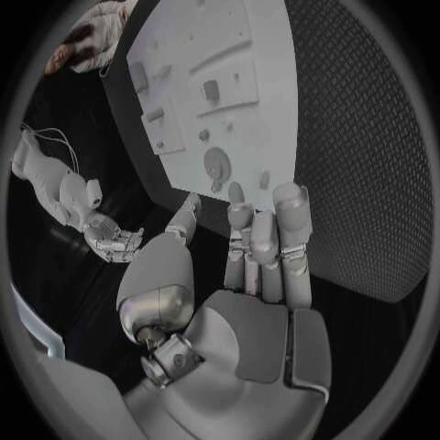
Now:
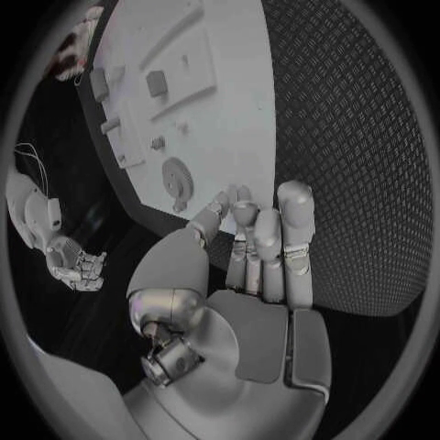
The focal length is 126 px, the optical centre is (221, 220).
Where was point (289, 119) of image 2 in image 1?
[309, 128]
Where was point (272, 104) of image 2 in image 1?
[296, 120]
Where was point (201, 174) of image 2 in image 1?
[239, 162]
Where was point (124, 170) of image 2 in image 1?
[157, 155]
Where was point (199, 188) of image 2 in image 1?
[236, 173]
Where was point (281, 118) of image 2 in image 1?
[301, 129]
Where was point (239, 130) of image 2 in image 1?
[272, 134]
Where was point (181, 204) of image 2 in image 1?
[219, 185]
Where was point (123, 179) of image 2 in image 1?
[153, 163]
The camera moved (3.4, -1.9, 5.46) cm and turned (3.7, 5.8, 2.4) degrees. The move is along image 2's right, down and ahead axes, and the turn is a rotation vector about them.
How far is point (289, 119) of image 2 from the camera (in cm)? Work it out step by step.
Match in image 1: (309, 128)
Lens distortion: too large to triangulate
Estimated depth ≈ 8.6 cm
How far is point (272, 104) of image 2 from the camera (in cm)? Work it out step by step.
Match in image 1: (296, 120)
Lens distortion: too large to triangulate
Estimated depth ≈ 8.3 cm
